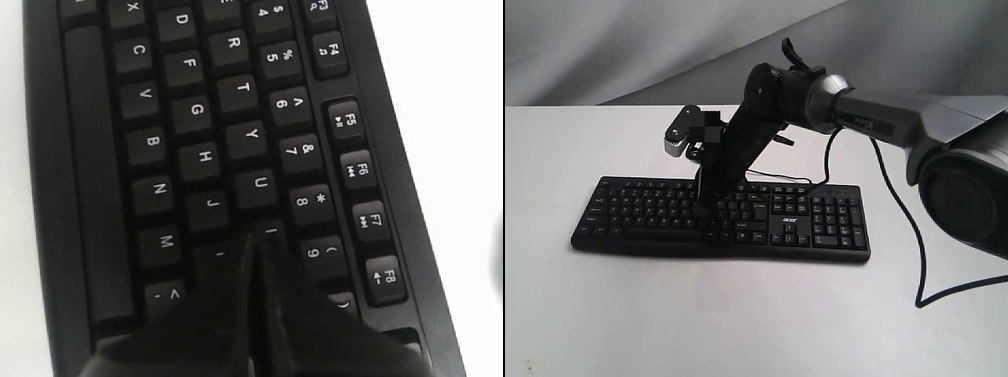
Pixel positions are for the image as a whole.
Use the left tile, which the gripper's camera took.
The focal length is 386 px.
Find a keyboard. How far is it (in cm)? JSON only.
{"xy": [181, 118], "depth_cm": 15.0}
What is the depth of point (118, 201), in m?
0.146
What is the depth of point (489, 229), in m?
0.156
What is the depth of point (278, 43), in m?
0.153
